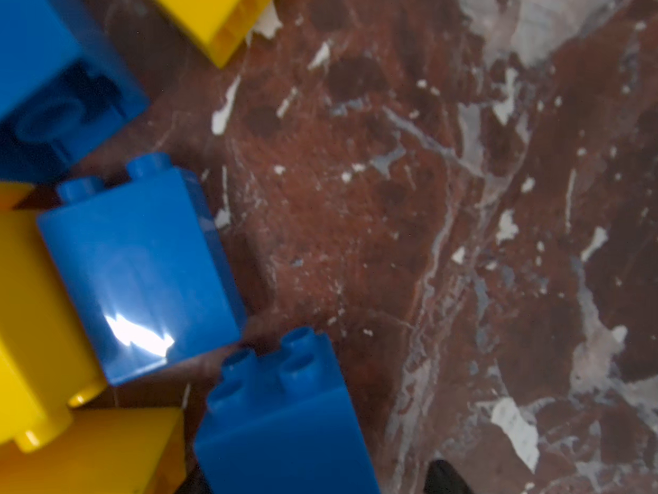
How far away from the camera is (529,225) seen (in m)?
0.104

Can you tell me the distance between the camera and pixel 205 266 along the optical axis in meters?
0.079

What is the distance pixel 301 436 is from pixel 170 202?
53 mm

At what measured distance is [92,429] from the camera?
9.0 cm

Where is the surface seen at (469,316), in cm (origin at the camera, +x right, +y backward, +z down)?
(4.1, -10.5, 1.9)

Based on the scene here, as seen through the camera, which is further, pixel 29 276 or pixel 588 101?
pixel 588 101

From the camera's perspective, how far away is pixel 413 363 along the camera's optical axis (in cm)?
10.4

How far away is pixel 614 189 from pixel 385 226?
0.222 ft

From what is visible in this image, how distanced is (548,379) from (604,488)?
1.80 inches

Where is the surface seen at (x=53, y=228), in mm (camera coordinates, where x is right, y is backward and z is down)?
(-60, -76, -4)

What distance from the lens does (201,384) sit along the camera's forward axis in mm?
97

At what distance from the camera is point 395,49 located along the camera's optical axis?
0.094m

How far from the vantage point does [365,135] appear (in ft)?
0.312

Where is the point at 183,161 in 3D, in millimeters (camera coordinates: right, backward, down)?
(-37, -90, -20)

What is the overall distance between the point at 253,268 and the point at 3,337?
0.052 metres

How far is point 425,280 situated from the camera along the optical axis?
10.2 cm

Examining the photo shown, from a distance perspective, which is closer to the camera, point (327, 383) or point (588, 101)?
point (327, 383)

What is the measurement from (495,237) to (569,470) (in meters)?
0.080

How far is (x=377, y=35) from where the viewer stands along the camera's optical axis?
0.093 metres
